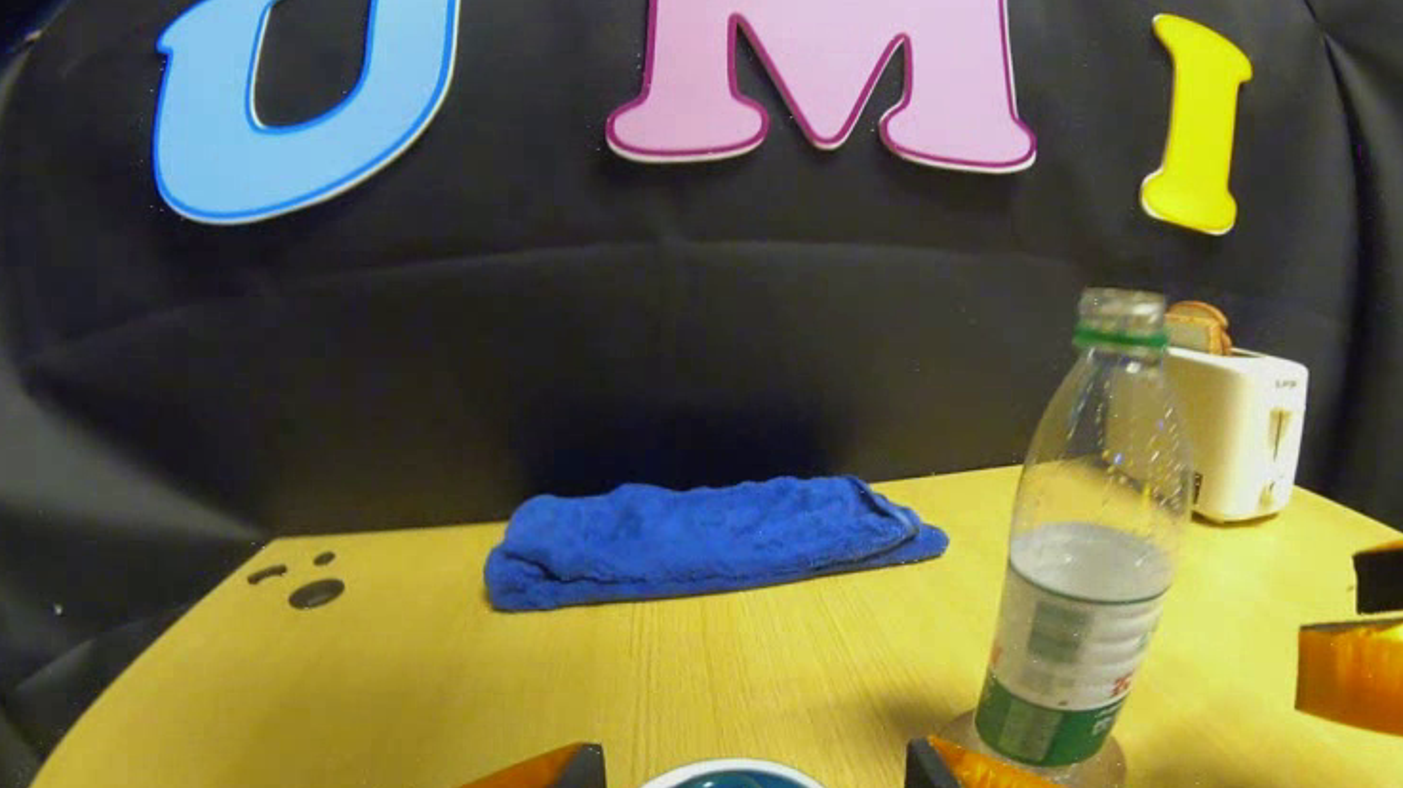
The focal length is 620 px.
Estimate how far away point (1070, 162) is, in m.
0.444
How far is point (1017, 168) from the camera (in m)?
0.443
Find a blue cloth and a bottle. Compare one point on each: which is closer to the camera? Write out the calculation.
Blue cloth: pixel (638, 543), depth ≈ 48.7 cm
Bottle: pixel (1105, 486), depth ≈ 16.3 cm
Depths: 16.3 < 48.7
Closer to the camera: bottle
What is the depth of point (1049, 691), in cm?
18.5
